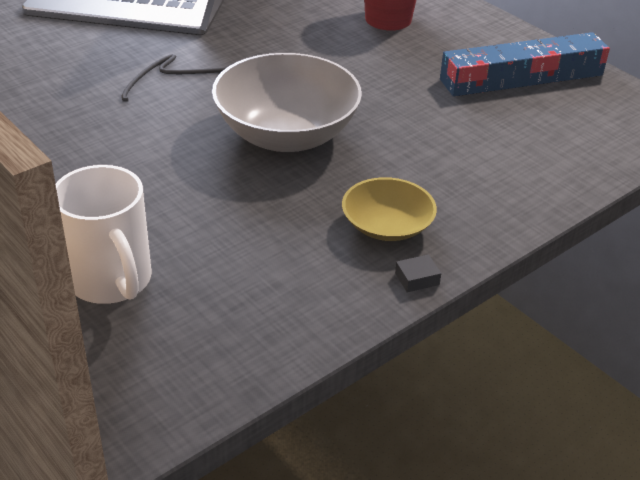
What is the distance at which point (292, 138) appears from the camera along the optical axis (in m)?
0.950

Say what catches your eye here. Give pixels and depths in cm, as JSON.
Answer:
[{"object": "bowl", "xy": [286, 100], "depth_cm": 106.2}, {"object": "box", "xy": [523, 63], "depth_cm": 109.8}]

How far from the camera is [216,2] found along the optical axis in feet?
3.879

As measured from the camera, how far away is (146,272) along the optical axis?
2.753 ft

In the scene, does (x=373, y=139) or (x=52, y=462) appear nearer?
(x=52, y=462)

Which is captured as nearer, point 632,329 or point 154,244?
point 154,244

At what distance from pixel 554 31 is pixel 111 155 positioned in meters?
0.851

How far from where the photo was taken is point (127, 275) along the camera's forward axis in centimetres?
76.9

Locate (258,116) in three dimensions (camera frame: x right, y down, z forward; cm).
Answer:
(-6.6, -13.2, 104.6)

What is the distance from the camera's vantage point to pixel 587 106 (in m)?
1.093

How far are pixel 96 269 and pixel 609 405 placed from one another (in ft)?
3.884

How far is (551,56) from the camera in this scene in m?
1.104

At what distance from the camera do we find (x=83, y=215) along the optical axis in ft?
2.771

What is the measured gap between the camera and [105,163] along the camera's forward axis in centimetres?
98.0

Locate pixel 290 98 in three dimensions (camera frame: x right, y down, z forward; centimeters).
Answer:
(-3.2, -15.4, 106.3)

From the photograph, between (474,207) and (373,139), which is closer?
(474,207)

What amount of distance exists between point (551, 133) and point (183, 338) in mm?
480

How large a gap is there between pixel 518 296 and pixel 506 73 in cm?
85.8
